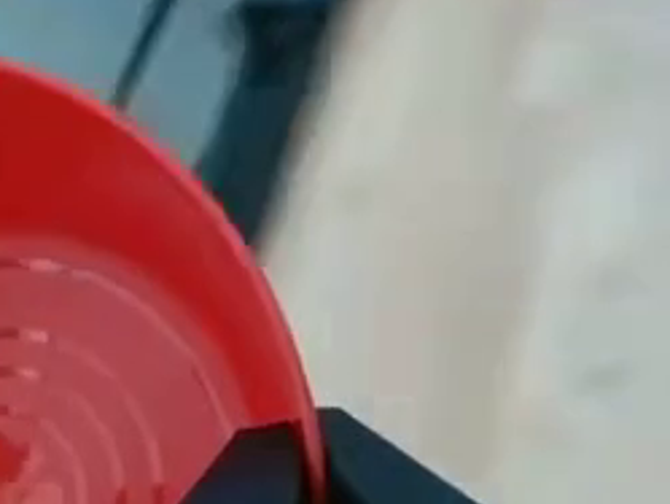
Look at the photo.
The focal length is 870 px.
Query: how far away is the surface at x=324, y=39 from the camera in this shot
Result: Somewhere near 61.3 cm.
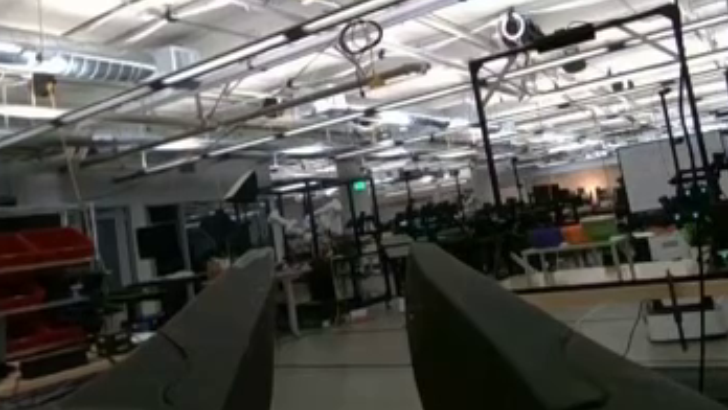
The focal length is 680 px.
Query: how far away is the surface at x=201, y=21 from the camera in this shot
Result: Somewhere near 513.4 cm.
